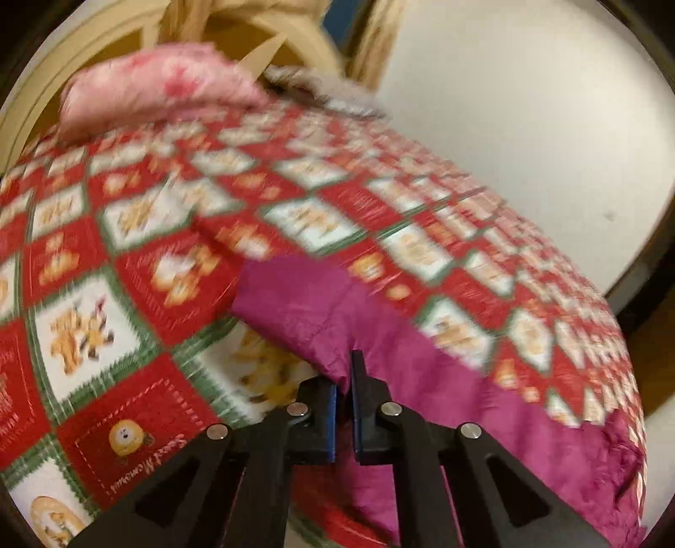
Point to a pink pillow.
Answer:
(156,101)

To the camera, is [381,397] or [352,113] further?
[352,113]

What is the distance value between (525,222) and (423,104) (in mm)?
1296

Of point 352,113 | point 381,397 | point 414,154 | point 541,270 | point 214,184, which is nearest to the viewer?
point 381,397

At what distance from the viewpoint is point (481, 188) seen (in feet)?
2.738

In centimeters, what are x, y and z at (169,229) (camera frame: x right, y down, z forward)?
(-14.3, -5.1, 18.0)

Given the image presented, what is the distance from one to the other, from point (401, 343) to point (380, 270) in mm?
100

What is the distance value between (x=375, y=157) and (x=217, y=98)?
415 mm

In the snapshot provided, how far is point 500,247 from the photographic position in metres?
0.436

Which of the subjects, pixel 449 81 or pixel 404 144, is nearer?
pixel 404 144

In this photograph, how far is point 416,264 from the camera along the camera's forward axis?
28.2 cm

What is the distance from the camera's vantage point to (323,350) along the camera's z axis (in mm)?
114

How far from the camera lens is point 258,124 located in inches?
18.20

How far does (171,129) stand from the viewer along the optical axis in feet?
1.110

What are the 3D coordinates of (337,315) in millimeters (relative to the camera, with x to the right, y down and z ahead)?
(-1, 14, 141)

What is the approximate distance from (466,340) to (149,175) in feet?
1.282

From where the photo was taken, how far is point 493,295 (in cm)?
29.5

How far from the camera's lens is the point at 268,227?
0.759 ft
